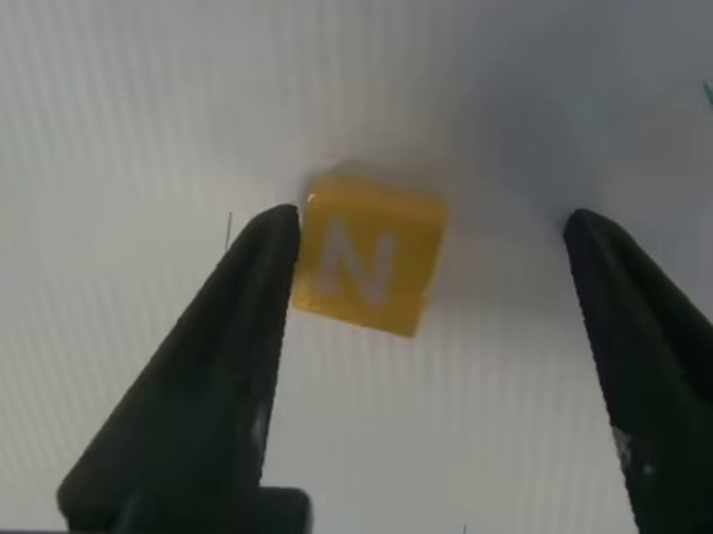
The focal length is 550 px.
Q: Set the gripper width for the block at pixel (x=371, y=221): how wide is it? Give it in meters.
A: 0.031 m
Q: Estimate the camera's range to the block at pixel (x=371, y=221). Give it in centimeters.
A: 12.3 cm
